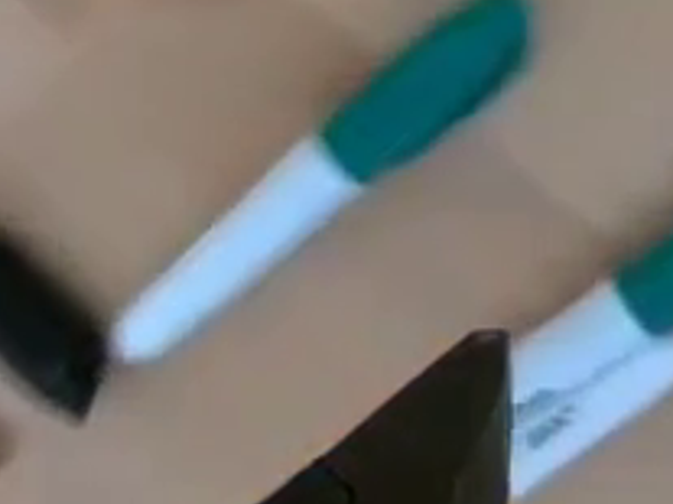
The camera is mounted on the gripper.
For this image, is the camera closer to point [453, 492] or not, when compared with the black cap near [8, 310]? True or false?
True.
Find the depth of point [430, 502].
The camera is separated from point [430, 502] by 6.9 centimetres.
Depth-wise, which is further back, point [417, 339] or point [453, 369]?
Checking point [417, 339] against point [453, 369], the farther from the camera turns out to be point [417, 339].
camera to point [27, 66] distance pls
In this image, the depth of point [27, 66] is roughly 18.0 centimetres.
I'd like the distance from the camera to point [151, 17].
The camera is separated from point [151, 17] by 17.4 centimetres.
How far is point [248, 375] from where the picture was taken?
The camera sees point [248, 375] at a depth of 19.7 centimetres.
